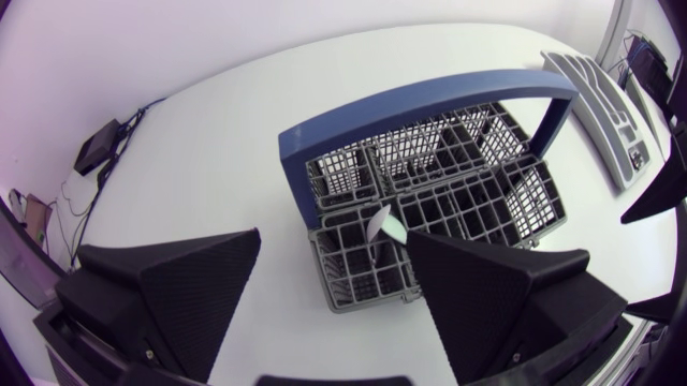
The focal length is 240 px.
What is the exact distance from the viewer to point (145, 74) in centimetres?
49.1

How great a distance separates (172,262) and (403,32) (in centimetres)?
63.7

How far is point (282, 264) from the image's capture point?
0.937ft

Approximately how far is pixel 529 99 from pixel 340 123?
1.569ft

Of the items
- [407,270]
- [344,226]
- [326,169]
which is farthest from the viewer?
[326,169]

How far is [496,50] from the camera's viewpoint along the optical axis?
440 mm

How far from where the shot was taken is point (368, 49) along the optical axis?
1.602 ft

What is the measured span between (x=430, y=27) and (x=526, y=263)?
2.173 feet

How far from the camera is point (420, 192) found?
6.87 inches

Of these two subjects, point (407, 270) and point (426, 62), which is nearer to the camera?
point (407, 270)

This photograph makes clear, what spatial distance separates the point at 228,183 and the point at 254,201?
6.4 centimetres

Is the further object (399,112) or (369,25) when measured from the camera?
(369,25)

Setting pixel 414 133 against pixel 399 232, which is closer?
pixel 399 232

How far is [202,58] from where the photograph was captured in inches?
20.44

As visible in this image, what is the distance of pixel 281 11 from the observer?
47.2cm

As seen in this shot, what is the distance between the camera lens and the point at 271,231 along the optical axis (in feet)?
1.022

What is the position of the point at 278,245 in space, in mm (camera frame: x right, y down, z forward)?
(-71, 91, 299)

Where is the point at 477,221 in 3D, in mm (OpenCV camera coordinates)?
(109, 35, 160)

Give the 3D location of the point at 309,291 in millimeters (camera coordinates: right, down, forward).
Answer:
(-28, 138, 264)

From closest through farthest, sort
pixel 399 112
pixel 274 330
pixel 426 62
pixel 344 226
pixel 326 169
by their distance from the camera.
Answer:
pixel 399 112 → pixel 344 226 → pixel 326 169 → pixel 274 330 → pixel 426 62

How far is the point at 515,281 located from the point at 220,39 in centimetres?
66.2

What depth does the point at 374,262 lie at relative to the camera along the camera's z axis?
15.8 centimetres

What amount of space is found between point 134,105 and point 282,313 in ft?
2.463
